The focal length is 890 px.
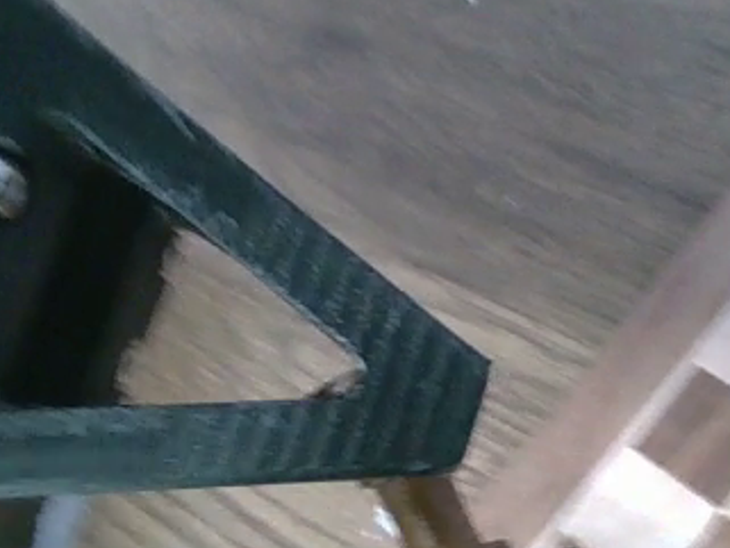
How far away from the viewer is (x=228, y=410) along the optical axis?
0.11 metres

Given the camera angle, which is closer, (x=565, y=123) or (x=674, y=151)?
(x=674, y=151)

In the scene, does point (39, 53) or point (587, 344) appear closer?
point (39, 53)

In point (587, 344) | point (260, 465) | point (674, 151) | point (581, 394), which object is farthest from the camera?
point (674, 151)

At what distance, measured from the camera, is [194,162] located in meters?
0.11

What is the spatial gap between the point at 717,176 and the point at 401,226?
118 millimetres

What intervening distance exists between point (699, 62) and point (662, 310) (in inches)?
4.60

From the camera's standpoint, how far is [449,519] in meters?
0.11

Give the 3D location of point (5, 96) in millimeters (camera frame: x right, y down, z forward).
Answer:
(-44, -22, 109)

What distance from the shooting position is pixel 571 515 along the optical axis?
251 millimetres

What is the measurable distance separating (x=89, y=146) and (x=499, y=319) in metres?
0.22

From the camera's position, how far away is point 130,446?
10.5cm

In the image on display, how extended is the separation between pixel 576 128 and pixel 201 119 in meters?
0.18

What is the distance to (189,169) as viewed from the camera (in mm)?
112

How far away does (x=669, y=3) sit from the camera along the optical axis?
352 millimetres

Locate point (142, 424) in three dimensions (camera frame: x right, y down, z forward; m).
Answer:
(-0.027, 0.018, 0.106)

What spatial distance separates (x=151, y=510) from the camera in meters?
0.34

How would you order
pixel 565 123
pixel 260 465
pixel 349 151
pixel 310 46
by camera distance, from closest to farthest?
pixel 260 465, pixel 565 123, pixel 349 151, pixel 310 46

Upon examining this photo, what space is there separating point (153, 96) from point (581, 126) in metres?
0.26

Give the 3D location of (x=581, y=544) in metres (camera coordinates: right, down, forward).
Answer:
(0.060, 0.076, 0.246)

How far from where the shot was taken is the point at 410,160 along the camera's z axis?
0.37 m

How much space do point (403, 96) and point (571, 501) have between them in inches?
7.81

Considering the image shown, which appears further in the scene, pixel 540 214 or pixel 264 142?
pixel 264 142
